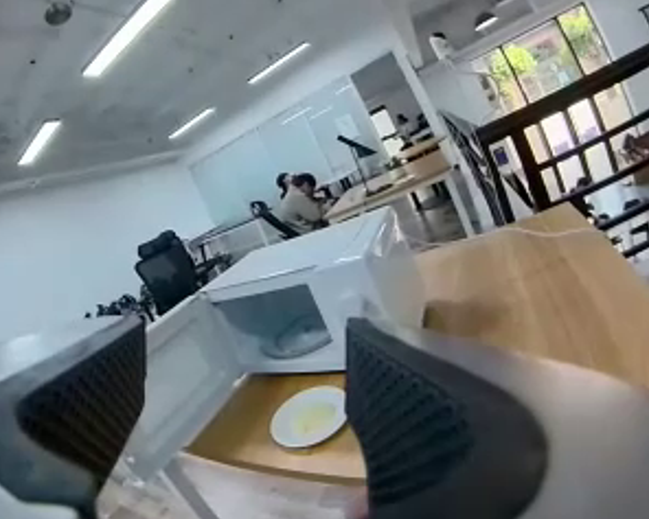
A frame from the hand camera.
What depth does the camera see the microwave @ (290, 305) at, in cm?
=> 97.0 cm
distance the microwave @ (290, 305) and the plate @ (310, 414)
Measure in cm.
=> 37.3 cm
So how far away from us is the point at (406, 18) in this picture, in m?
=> 3.022 m
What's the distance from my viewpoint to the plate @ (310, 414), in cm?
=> 64.4 cm
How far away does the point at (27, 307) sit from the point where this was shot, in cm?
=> 392.8 cm
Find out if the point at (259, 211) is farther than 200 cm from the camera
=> yes
